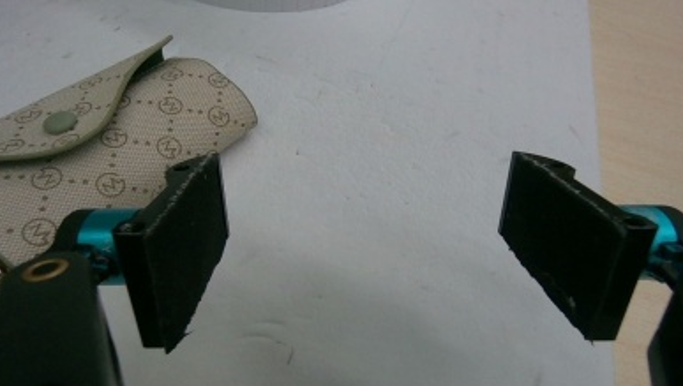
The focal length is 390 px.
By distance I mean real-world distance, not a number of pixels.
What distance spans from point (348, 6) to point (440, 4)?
0.220ft

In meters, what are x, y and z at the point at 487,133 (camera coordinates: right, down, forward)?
(0.073, -0.030, 0.192)

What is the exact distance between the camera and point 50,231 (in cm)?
11.4

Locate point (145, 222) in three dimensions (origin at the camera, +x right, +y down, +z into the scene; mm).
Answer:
(-37, 6, 70)

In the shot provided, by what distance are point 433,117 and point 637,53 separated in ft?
0.705

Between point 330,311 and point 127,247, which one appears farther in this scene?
point 330,311

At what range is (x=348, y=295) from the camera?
13.3 cm

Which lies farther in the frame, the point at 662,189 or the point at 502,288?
the point at 662,189

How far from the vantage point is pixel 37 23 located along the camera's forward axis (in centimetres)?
21.1

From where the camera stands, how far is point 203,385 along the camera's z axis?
0.111 metres

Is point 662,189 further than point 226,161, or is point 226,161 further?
point 662,189

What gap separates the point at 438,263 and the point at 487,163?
62 mm

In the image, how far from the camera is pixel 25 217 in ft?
0.371

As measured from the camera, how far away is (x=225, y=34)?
22.2 cm

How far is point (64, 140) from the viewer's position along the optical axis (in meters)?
0.121

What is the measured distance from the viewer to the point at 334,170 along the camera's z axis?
16.7cm

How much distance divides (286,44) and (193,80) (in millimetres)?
83

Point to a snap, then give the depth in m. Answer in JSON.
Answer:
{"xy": [60, 122], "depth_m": 0.124}
